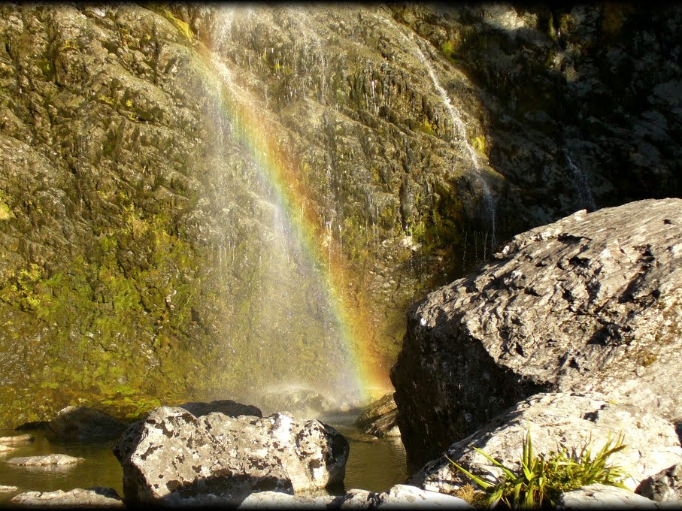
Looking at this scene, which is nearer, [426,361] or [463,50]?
[426,361]

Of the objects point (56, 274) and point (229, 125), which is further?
point (229, 125)

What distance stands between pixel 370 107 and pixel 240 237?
731 cm

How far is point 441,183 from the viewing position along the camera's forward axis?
72.5 ft

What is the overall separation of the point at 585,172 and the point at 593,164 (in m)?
0.54

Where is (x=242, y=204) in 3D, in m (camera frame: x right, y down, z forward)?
(-3.42, -1.78, 20.05)

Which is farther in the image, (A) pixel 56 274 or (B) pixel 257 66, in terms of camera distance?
(B) pixel 257 66

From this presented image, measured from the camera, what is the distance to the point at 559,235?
8.76 m

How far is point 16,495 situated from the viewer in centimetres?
807

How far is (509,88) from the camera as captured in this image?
25.3 m

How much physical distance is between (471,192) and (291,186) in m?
6.87

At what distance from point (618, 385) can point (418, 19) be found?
22.8 meters

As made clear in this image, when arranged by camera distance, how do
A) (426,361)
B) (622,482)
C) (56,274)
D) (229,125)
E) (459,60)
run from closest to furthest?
(622,482), (426,361), (56,274), (229,125), (459,60)

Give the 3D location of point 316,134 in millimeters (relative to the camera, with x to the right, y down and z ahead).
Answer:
(-900, -4537, 21611)

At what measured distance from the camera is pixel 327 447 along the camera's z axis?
29.4ft

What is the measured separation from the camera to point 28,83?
1763 centimetres

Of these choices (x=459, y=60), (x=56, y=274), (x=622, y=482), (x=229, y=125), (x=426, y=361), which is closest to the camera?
(x=622, y=482)

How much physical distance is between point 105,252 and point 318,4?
1328cm

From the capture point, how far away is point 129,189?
726 inches

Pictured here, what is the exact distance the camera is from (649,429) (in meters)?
5.56

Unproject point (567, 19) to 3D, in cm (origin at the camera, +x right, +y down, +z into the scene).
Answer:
(1043, -1086, 2664)

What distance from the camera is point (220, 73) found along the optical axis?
2121 centimetres

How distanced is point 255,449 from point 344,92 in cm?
1684
